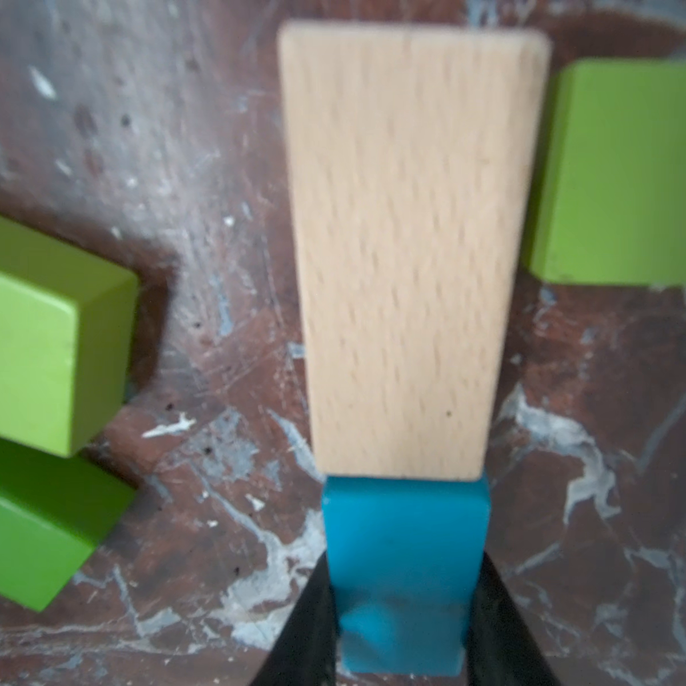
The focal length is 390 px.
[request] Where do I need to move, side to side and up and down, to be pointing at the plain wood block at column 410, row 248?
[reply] right: 0.1 cm / up: 7.6 cm
